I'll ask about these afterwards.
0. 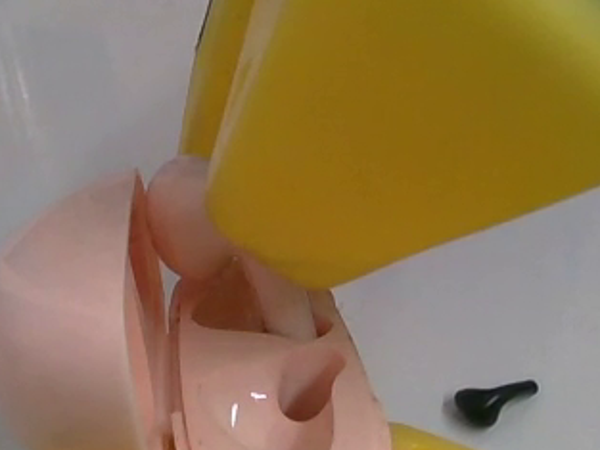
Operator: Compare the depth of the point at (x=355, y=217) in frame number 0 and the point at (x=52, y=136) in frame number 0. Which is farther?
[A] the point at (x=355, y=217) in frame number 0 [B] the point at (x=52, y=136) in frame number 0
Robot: [B]
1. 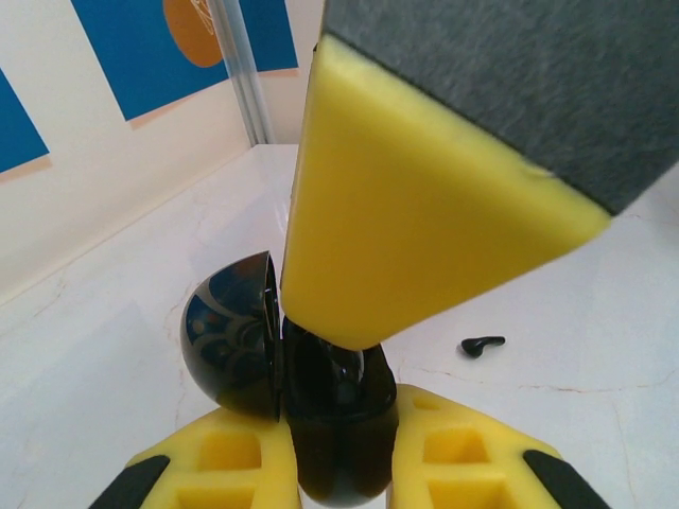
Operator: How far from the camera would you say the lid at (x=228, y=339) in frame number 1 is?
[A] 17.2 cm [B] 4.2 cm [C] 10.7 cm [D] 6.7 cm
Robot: [D]
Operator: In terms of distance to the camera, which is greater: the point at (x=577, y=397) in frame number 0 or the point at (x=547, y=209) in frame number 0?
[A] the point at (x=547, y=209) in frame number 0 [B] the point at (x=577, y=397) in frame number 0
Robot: [A]
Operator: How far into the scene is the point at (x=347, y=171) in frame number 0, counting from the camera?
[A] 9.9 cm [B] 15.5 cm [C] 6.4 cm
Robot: [C]
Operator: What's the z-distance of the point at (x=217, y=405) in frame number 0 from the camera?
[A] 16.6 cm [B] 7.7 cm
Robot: [B]
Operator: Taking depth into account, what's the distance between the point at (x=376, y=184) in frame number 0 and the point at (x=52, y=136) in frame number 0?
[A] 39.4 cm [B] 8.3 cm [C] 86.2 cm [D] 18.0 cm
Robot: [A]
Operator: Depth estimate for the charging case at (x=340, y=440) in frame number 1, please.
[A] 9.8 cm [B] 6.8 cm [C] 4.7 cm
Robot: [B]
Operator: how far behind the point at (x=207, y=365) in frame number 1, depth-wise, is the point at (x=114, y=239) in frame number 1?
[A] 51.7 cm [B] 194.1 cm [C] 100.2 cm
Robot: [A]
